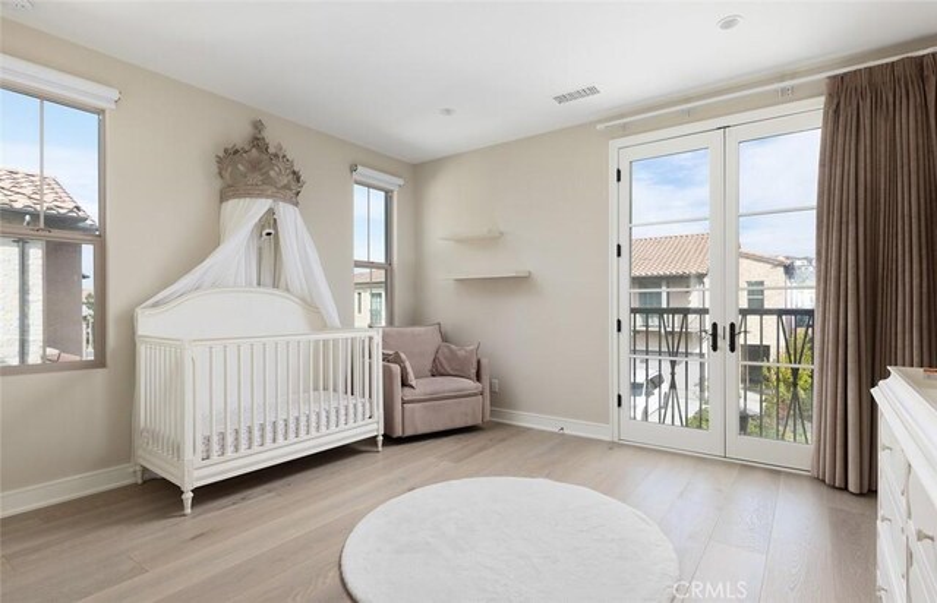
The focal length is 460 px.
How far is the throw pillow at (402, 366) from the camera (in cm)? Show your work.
Edges: (385, 349), (415, 388)
Physical size: about 39.6 cm
Size in pixels = sqrt((415 - 385)^2 + (388 - 349)^2) = 49 px
Distance = focal length * physical size / size in pixels = 460 * 39.6 / 49 = 371.8 cm
